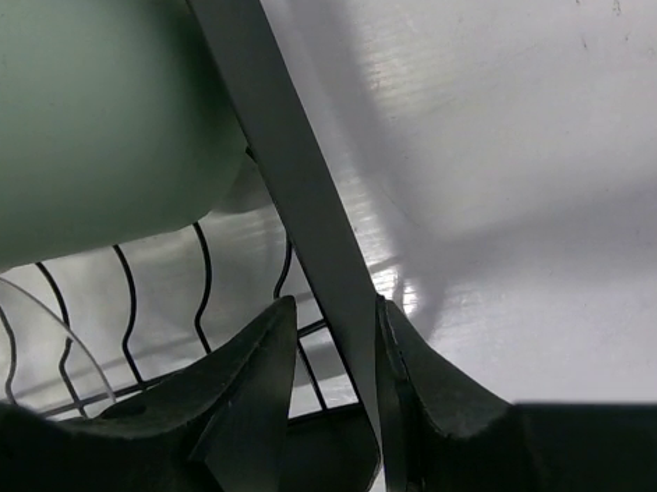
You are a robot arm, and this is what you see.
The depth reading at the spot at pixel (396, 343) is 10.8 centimetres.
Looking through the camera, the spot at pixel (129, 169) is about 13.0 centimetres away.
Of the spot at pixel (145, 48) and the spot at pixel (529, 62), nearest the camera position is the spot at pixel (145, 48).
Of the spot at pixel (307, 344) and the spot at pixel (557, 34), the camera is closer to the spot at pixel (557, 34).
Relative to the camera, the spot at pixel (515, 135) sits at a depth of 17.8 centimetres.
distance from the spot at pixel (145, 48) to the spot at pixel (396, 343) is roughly 9.1 centimetres
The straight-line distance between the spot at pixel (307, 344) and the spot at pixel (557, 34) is 13.9 centimetres.
